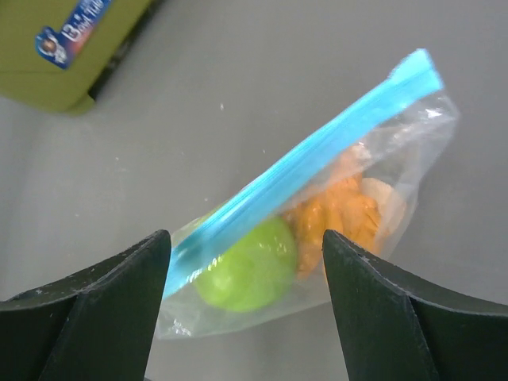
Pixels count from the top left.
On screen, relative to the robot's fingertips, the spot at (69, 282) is lower.
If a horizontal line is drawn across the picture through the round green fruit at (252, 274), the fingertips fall above it.
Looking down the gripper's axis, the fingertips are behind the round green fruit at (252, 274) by 14 millimeters.
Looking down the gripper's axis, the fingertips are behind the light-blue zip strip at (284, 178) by 15 millimeters.
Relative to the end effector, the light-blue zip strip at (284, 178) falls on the right.
